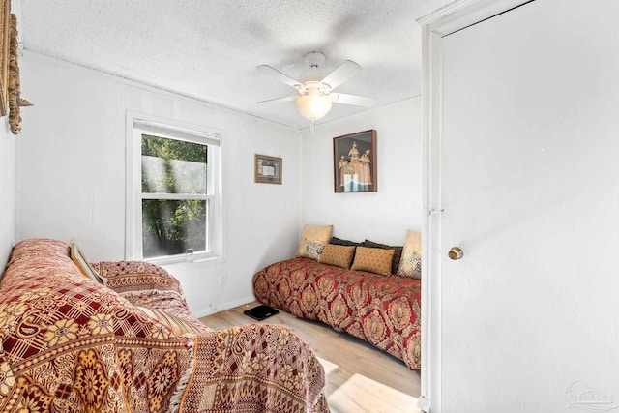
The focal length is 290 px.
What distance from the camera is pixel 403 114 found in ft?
10.1

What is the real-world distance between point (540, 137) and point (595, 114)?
0.61ft

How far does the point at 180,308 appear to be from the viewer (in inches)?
74.2

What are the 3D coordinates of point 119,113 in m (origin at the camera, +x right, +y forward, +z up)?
(-1.65, 2.51, 0.80)

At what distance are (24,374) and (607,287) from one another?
1.80m

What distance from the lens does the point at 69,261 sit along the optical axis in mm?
1317

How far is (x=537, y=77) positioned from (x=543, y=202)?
556 mm

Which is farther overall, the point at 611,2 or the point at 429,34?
the point at 429,34

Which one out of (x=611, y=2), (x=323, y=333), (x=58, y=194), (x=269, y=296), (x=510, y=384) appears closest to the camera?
(x=611, y=2)

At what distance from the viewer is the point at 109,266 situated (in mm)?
2111

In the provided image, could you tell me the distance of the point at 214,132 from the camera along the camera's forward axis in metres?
3.12

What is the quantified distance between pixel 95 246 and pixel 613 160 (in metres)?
3.24

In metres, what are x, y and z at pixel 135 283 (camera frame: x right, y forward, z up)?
(-1.26, 2.09, -0.56)

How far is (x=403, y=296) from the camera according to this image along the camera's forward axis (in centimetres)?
229

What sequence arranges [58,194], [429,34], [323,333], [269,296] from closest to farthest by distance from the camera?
[429,34], [58,194], [323,333], [269,296]

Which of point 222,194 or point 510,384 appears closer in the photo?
point 510,384

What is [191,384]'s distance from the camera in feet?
2.56

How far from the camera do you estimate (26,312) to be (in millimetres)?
586

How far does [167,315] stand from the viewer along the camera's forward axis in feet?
3.50

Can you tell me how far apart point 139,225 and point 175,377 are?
2291 mm

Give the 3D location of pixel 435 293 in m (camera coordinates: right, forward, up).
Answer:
(0.71, 1.62, -0.49)

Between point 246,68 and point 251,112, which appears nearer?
point 246,68

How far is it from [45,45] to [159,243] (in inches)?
68.3
